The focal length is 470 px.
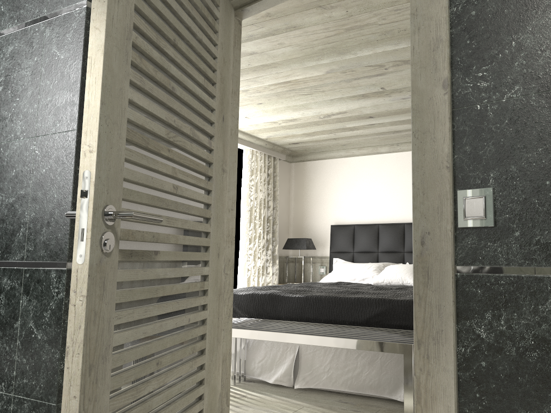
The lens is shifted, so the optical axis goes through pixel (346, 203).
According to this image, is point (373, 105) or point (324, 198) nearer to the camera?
point (373, 105)

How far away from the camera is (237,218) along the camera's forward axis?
673cm

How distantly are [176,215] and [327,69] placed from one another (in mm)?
2677

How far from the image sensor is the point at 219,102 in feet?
7.62

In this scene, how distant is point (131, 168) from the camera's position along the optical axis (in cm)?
158

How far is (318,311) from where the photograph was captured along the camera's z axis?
4.06 meters

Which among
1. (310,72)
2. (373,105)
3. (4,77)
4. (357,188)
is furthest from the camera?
(357,188)

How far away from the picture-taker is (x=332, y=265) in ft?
23.4

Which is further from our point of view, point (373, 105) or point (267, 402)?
point (373, 105)

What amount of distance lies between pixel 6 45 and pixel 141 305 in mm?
1589

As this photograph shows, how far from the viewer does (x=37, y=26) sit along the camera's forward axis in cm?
218

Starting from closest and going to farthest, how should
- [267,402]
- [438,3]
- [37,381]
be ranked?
[438,3]
[37,381]
[267,402]

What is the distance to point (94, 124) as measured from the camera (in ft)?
4.52

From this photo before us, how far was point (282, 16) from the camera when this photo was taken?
10.9 ft

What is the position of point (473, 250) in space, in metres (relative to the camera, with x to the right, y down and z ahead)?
(0.43, 0.16, 1.57)

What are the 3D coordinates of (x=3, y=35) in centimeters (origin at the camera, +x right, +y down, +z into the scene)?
(-168, -82, 230)

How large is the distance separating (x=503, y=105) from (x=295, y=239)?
5.81m

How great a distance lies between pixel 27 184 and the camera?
81.8 inches

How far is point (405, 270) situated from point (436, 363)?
4.20m

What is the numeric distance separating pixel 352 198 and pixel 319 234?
0.79 meters

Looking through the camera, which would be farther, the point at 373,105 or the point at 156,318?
the point at 373,105

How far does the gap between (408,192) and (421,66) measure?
5.19 meters

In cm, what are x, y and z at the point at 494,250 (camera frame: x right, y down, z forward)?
(48, 15, 153)
